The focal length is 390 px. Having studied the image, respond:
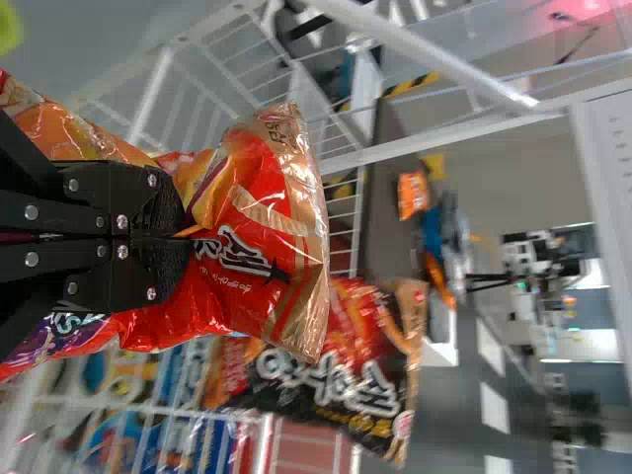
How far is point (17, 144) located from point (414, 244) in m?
1.47

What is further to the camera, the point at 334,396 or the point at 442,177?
the point at 442,177

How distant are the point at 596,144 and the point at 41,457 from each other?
0.66 metres

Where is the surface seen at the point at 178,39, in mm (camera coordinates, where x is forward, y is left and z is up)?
(396, 146, 201)

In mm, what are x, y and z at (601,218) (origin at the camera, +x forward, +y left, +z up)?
(340, -248, 14)

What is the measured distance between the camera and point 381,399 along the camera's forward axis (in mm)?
350

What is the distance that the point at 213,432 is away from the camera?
1.372 feet

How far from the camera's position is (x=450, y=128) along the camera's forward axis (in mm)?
469

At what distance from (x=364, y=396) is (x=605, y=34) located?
1965 millimetres

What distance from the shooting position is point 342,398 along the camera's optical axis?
0.35 meters

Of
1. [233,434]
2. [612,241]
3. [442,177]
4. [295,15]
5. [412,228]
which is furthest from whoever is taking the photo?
[295,15]

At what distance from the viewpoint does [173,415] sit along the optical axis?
419 millimetres

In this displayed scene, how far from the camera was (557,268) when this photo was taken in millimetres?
2040

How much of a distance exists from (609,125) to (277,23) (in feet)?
7.59

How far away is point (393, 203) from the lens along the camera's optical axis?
136.9 centimetres

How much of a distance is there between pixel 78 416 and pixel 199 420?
13.6 centimetres

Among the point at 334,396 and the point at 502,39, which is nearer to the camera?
the point at 334,396

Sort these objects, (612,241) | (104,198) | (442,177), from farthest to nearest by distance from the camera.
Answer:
(442,177)
(612,241)
(104,198)

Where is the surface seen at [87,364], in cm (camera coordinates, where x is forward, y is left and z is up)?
(44.1, 26.7, -14.9)

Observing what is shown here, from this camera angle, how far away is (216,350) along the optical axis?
0.39 metres

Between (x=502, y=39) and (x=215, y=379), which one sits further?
(x=502, y=39)

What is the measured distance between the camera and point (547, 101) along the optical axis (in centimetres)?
41.8

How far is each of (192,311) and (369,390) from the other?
23.9 centimetres
